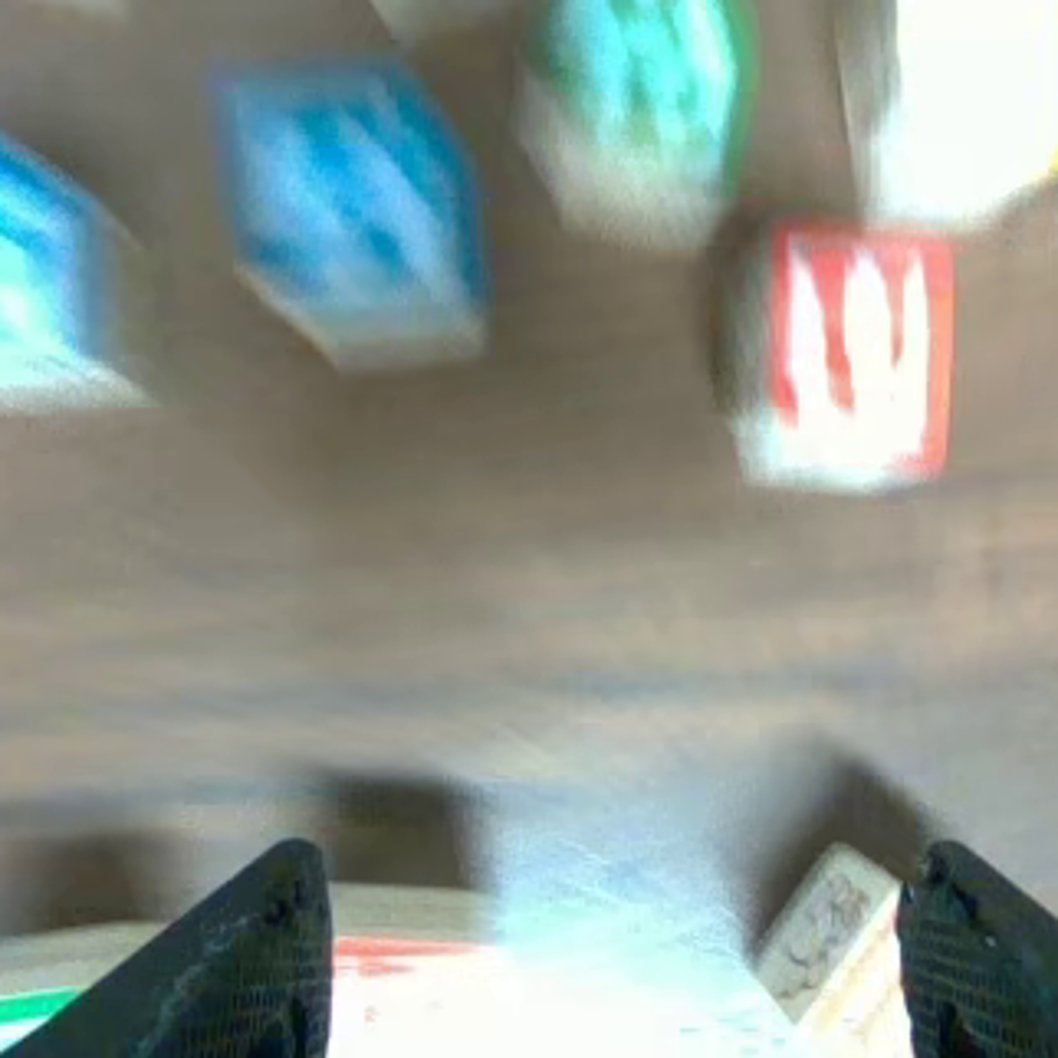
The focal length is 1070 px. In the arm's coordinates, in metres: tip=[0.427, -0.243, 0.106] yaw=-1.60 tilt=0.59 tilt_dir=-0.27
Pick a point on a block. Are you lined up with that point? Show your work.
Block: pixel (642, 50)
Where the gripper would land: (513, 770)
Offset right in the picture: about 0.016 m
Offset up in the picture: about 0.123 m
Picture right, in the arm's axes = (cos(yaw), sin(yaw)) = (cos(-1.60), sin(-1.60)) = (-0.029, -1.000)
Picture up, in the arm's axes = (-sin(yaw), cos(yaw)) = (1.000, -0.029)
Move = offset right * picture right + offset up * picture up = 0.016 * (-0.029, -1.000) + 0.123 * (1.000, -0.029) = (0.123, -0.020) m
Target = tip + move = (0.427, -0.243) + (0.123, -0.020) = (0.550, -0.263) m
Distance to move = sqrt(0.123^2 + (-0.020)^2) = 0.125 m
Lined up (within 0.02 m)? 0.125 >= 0.02, so no
